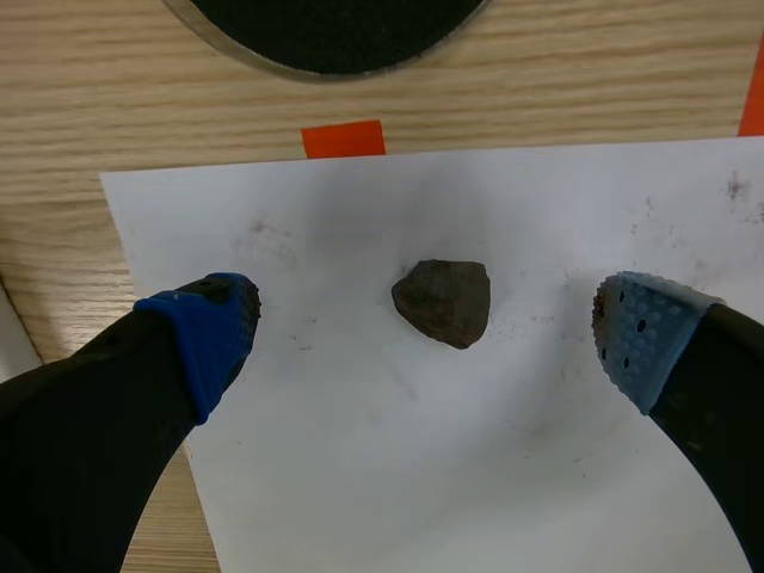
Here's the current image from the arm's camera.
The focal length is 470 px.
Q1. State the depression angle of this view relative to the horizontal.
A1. About 64 deg

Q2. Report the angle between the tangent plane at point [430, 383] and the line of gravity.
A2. About 90 deg

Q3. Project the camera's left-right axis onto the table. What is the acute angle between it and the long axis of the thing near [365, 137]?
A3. About 8 deg

